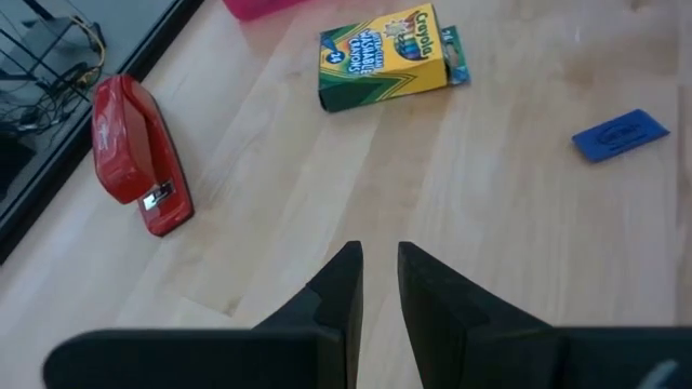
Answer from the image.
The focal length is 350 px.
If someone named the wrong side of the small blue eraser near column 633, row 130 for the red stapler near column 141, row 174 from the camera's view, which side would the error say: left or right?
right

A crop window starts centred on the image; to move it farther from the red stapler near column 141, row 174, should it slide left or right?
right

